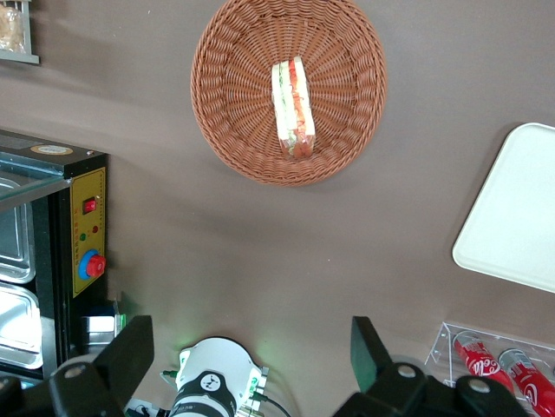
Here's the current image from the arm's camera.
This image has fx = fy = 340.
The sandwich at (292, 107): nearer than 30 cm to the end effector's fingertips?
No

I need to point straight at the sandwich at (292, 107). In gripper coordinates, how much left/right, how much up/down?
Right by 3.2 cm; up by 14.6 cm

